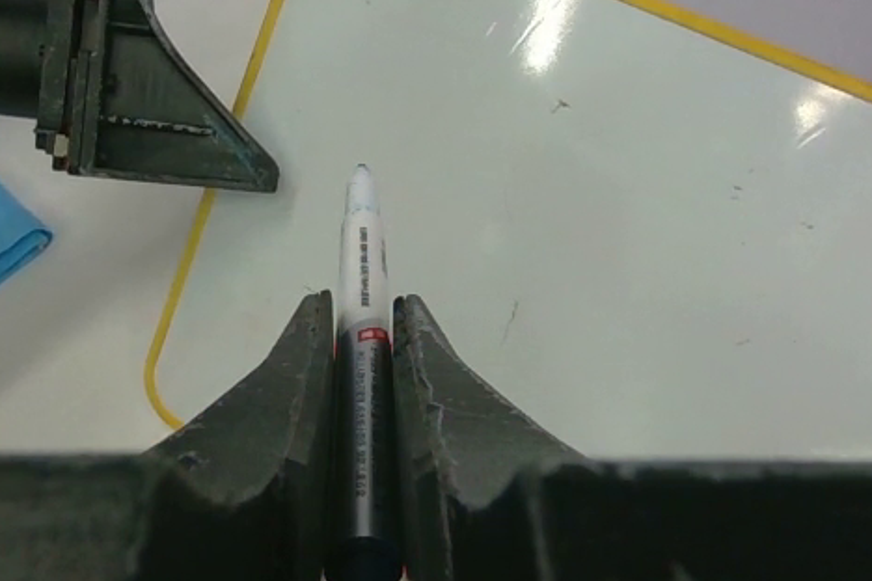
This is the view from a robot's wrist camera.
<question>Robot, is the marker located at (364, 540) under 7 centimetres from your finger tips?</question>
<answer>Yes</answer>
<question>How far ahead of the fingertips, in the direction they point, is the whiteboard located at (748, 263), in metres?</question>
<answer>0.090 metres</answer>
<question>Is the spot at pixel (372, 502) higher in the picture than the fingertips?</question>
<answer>No</answer>
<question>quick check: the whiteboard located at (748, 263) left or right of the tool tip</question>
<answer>Right</answer>
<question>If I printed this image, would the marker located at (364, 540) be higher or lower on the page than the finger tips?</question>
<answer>Lower</answer>
